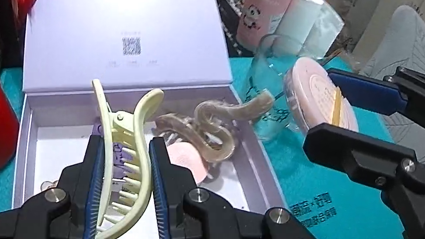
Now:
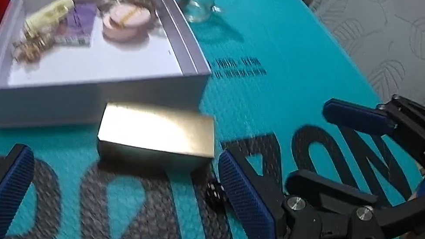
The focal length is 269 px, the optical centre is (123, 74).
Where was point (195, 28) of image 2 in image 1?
[265, 152]
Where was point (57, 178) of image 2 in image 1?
out of view
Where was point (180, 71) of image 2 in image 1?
hidden
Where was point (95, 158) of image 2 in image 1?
out of view
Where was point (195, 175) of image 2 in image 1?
out of view
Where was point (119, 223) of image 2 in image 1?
out of view
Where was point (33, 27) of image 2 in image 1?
hidden
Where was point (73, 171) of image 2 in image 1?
out of view
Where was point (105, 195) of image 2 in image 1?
out of view
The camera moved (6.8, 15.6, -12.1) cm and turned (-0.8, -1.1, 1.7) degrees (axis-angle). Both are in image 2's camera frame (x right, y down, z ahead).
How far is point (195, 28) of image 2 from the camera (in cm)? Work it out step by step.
In image 1: (265, 152)
Lens distortion: too large to triangulate
Depth by eye ≈ 40.0 cm
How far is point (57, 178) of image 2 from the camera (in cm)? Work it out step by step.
In image 1: out of view, so can't triangulate
Depth by eye ≈ 22.5 cm
